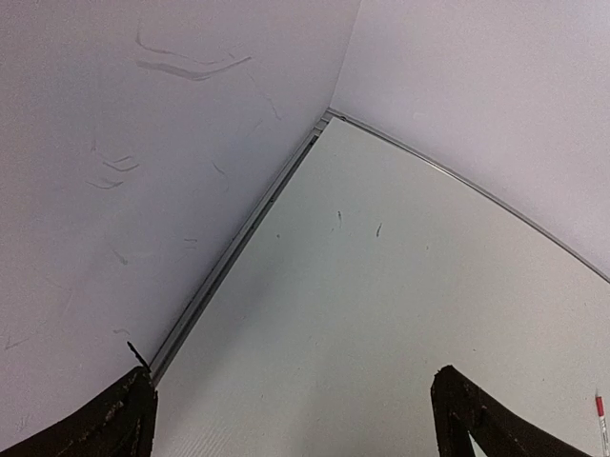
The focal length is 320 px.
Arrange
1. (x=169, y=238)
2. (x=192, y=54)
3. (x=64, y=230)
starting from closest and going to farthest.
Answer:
(x=64, y=230) → (x=192, y=54) → (x=169, y=238)

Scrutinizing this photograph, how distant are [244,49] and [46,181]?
0.174m

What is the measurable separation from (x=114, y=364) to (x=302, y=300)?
236 millimetres

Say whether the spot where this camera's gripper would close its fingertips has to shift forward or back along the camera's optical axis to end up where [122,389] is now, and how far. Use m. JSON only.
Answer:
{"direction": "back", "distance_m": 0.021}

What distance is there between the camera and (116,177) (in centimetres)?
16.7

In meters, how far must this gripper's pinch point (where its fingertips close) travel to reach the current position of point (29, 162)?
0.138

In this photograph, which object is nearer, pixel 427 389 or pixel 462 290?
pixel 427 389

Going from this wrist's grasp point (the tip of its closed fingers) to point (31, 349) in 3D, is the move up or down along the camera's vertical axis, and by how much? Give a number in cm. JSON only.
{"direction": "down", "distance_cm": 2.6}

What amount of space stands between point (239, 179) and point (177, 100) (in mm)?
179

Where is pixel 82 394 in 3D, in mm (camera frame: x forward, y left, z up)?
(213, 188, -151)

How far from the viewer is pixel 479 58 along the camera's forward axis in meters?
0.406

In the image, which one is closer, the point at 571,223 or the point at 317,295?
the point at 317,295

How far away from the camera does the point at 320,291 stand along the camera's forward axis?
0.413 metres

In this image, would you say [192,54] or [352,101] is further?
[352,101]

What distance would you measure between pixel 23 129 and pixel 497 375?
1.841ft

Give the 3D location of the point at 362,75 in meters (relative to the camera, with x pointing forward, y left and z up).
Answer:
(0.536, -0.118, 0.265)

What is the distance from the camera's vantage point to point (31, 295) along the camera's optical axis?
132mm

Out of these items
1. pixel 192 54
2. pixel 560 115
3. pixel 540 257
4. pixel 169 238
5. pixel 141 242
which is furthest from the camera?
pixel 540 257

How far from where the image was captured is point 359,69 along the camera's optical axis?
528 millimetres

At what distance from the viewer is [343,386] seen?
354 mm

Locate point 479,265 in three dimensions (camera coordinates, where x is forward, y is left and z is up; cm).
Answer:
(47.3, -30.0, -7.0)

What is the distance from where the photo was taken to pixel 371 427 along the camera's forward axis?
33.1cm

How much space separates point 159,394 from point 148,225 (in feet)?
0.728

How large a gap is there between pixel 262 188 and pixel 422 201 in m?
0.267

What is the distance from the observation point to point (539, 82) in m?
0.375

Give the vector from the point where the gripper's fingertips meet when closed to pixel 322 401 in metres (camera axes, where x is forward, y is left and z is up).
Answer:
(0.248, -0.030, -0.158)

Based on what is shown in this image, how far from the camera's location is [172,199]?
242mm
